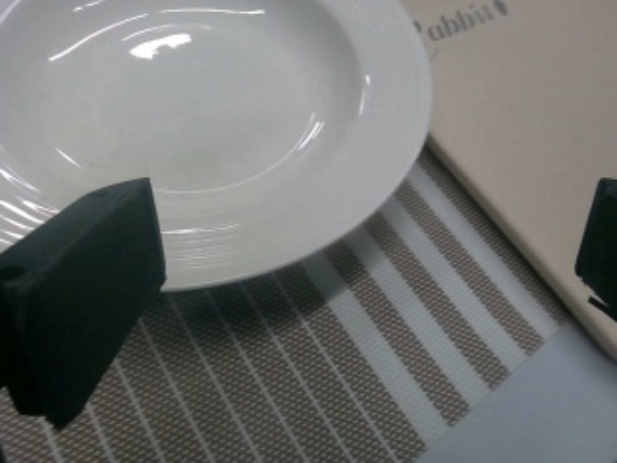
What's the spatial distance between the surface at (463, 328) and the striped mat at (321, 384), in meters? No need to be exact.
0.06m.

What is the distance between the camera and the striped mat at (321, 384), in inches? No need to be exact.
6in.

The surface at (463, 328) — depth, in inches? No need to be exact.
7in.

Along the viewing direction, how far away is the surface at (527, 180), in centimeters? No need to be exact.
21cm.

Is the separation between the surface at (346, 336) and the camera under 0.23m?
Yes.

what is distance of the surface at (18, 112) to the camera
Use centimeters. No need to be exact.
18cm.

